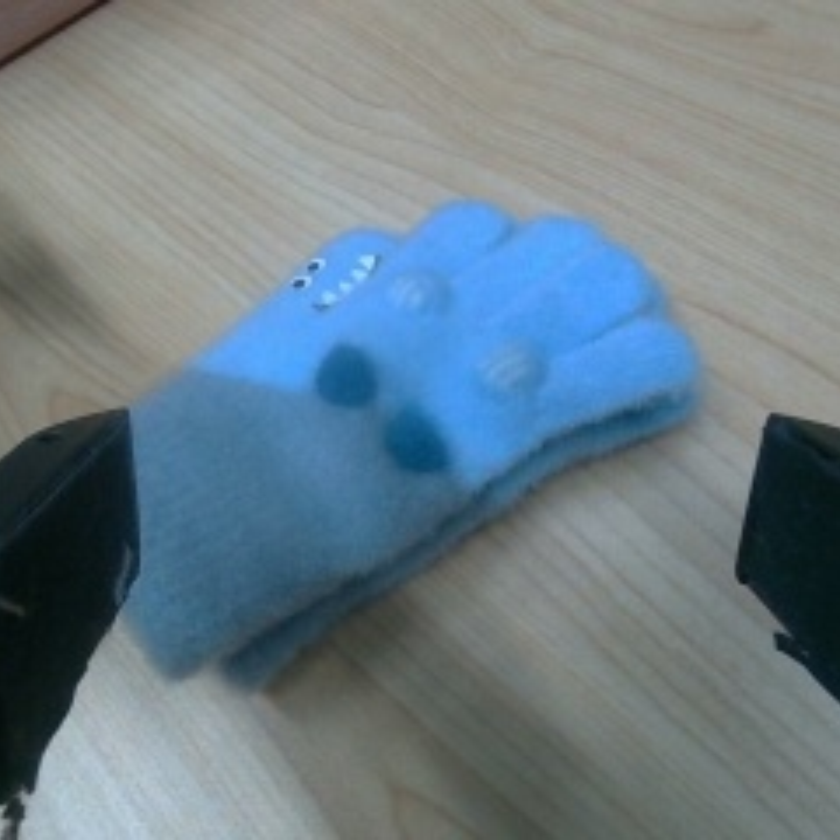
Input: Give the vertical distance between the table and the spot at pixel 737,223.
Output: ~0.0 cm.
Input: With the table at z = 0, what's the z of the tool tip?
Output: ~5.3 cm.
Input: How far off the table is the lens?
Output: ~15.3 cm.
